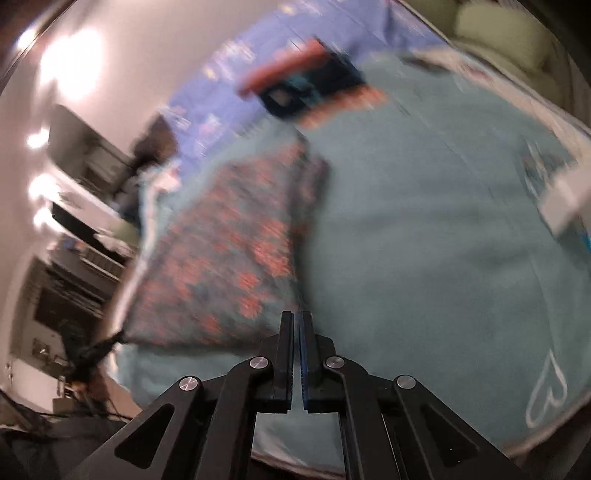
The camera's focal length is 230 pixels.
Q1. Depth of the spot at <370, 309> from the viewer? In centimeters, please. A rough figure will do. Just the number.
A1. 14

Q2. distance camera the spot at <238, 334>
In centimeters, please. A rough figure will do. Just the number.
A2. 18

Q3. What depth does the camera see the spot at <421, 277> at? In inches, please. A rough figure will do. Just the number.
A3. 5

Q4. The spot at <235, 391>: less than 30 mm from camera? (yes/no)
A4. no

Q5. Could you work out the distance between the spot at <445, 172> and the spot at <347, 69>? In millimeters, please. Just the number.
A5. 309

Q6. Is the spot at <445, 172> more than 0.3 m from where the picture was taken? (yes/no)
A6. no

